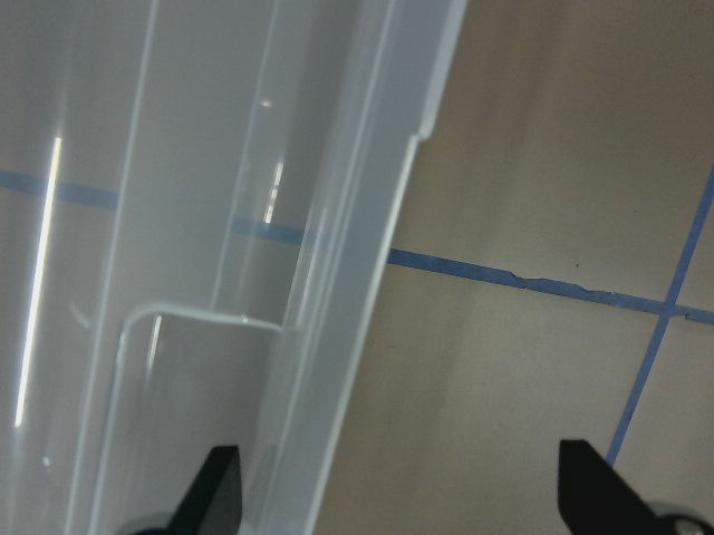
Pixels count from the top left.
Q1. Please tell me the depth of the surface at (578, 212) as seen from the camera.
A1. 0.347 metres

Q2. Please tell me the depth of the surface at (491, 450) as seen from the camera.
A2. 0.386 metres

Q3. Please tell me the depth of the surface at (369, 518) as seen from the camera.
A3. 0.379 metres

